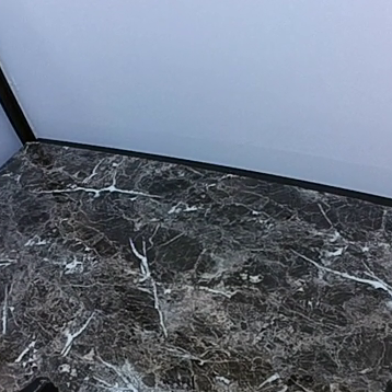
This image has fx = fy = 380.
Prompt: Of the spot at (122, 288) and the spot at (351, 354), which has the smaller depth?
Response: The spot at (351, 354).

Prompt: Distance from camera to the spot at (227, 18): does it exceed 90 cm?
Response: No.

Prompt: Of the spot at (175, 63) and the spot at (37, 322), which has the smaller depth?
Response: The spot at (37, 322).

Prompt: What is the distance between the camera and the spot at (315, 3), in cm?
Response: ~38.2 cm.

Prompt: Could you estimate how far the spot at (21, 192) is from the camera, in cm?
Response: ~69.6 cm.

